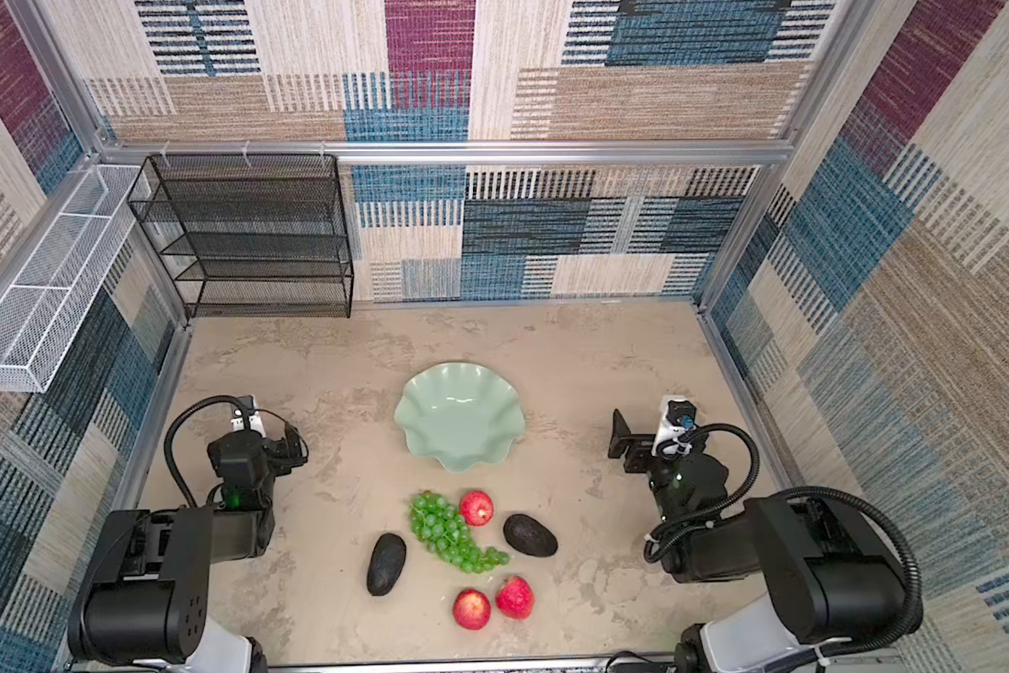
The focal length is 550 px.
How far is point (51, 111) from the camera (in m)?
0.858
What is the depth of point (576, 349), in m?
1.154
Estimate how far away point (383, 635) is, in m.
0.810
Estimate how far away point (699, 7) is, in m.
0.808
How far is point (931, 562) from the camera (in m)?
0.724
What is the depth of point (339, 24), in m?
0.816
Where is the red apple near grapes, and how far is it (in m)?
(477, 507), 0.878 m
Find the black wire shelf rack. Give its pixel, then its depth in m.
(237, 236), 1.122 m
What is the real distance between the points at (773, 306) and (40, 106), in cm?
129.7
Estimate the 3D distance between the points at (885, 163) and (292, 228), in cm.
98.5
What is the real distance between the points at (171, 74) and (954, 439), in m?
1.208
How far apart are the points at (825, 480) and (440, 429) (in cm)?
65.0
